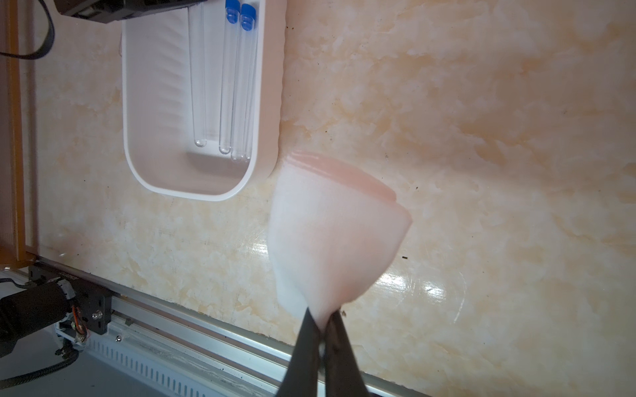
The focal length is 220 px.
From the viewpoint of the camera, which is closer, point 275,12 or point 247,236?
point 275,12

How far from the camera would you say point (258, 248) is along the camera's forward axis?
0.276 m

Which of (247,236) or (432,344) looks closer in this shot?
(432,344)

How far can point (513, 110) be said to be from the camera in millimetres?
193

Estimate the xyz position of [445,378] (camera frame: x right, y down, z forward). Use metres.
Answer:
(0.127, 0.176, 0.224)

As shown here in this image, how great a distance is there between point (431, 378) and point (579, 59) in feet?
0.978

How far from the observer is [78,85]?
349mm

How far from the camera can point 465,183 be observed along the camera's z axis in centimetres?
20.7

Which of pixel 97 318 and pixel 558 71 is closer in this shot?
pixel 558 71

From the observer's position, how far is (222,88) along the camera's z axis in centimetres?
27.0

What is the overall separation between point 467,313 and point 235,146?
0.980ft

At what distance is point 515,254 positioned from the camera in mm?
200

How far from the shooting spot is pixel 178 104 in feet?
0.935

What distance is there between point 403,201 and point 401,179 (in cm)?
2.1

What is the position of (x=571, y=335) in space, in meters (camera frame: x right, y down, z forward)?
(0.218, 0.116, 0.193)

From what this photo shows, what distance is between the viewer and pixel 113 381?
1.229ft

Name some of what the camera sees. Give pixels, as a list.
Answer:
- white cloth (330, 233)

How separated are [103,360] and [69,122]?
0.375 m
